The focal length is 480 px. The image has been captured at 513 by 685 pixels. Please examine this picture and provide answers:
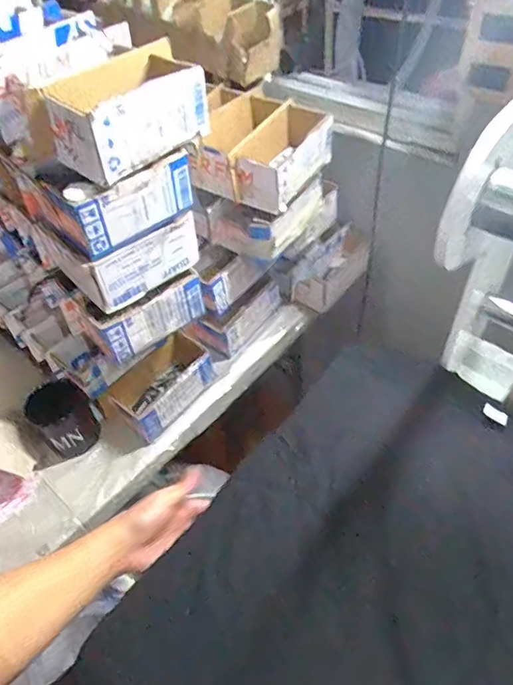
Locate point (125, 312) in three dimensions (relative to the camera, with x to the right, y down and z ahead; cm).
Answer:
(-16.7, -3.9, 61.8)

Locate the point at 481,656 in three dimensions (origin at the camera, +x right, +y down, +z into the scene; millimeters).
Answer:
(206, 287, 443)

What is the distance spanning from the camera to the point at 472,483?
21.70 inches

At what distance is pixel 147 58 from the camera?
0.56 meters

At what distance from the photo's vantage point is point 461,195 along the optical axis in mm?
361

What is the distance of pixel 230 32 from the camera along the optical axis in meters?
0.78

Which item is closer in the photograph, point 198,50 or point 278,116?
point 278,116

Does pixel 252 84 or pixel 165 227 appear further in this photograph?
pixel 252 84

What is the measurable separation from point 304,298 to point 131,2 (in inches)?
24.35

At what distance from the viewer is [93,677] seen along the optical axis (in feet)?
1.53

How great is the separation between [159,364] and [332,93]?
2.192 feet

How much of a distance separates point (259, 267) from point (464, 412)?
0.37 m

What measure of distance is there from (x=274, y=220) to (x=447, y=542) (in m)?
0.47

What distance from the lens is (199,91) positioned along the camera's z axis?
0.53m

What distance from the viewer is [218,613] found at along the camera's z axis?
0.49 meters

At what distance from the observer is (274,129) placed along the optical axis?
0.76 metres

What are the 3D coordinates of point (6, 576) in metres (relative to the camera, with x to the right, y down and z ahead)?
(-0.238, 0.222, 0.460)

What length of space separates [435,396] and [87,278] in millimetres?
459

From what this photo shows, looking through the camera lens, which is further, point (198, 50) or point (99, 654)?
point (198, 50)

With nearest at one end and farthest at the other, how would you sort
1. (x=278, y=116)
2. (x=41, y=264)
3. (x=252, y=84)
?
1. (x=41, y=264)
2. (x=278, y=116)
3. (x=252, y=84)

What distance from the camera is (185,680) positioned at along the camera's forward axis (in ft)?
1.51

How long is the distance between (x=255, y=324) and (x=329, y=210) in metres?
0.25

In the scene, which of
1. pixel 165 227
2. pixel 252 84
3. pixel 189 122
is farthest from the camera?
pixel 252 84
